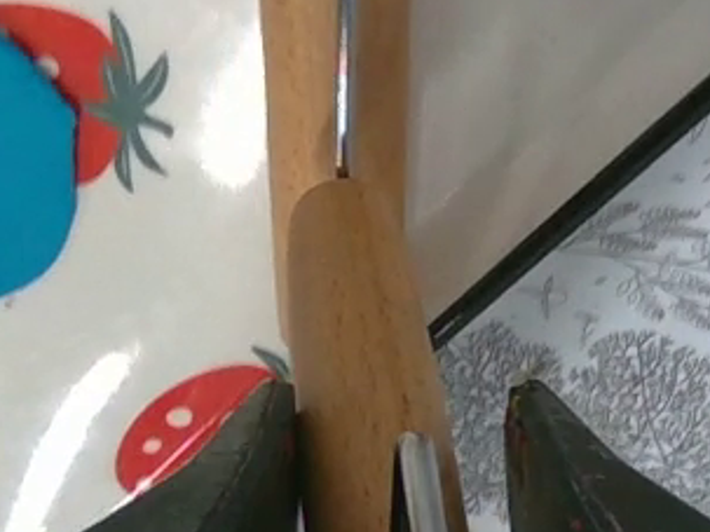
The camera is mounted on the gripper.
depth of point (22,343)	28.5 centimeters.
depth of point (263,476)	10.5 centimeters.
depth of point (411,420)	14.3 centimeters.
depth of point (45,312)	27.8 centimeters.
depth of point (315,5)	19.5 centimeters.
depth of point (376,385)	14.9 centimeters.
